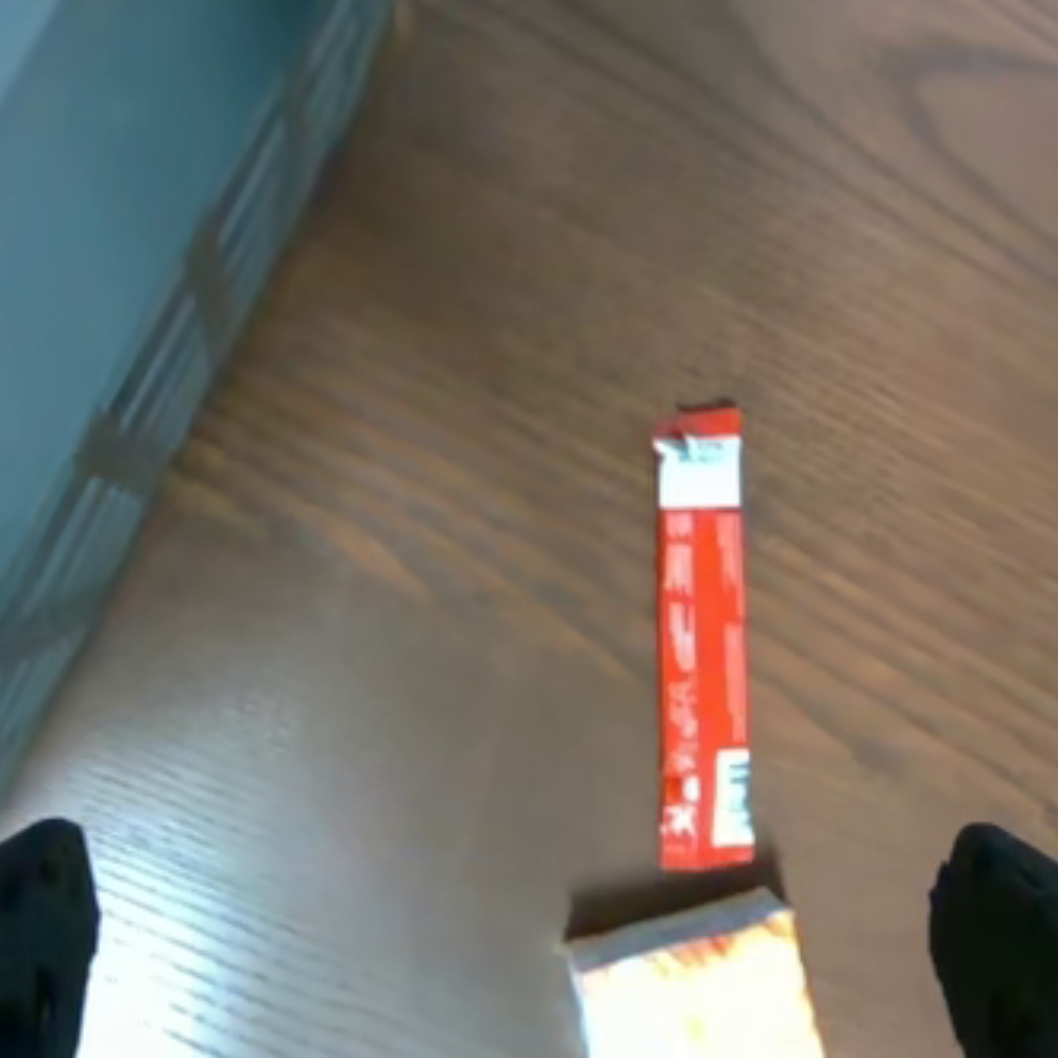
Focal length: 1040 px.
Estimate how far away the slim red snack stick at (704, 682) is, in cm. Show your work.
Physical span ≈ 15.8 cm
Endpoints: (700, 409), (707, 868)
Apparent span = √((707 − 700)² + (868 − 409)²) = 459 px
Depth = focal length × physical span ÷ apparent span = 1040 × 15.8 ÷ 459 = 35.8 cm
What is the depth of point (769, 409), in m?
0.374
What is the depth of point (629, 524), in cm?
36.2
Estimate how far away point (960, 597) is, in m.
0.381
